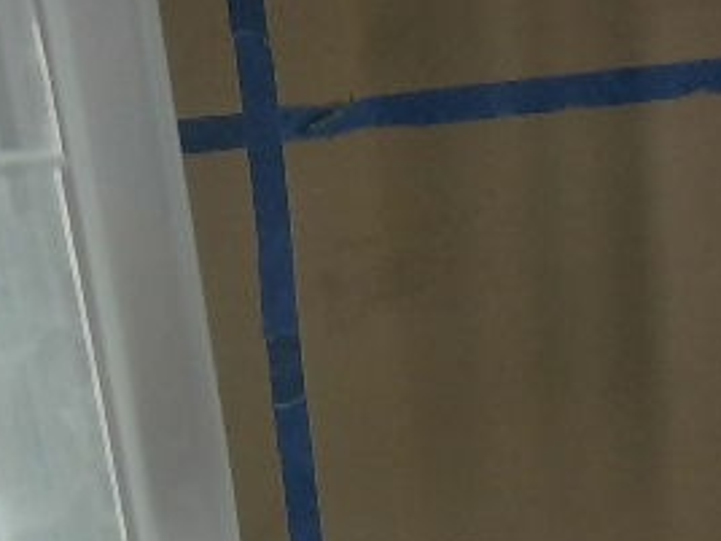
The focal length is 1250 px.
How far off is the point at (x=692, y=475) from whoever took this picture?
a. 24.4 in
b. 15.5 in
b. 15.5 in
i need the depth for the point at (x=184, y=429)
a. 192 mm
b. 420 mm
a. 192 mm
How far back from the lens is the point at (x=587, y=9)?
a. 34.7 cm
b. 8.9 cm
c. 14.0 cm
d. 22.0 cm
a. 34.7 cm
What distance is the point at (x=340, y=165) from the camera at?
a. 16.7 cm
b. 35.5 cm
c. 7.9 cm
b. 35.5 cm
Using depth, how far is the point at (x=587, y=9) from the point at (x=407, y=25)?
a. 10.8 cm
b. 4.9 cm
b. 4.9 cm
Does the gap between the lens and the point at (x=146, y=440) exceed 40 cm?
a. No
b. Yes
a. No
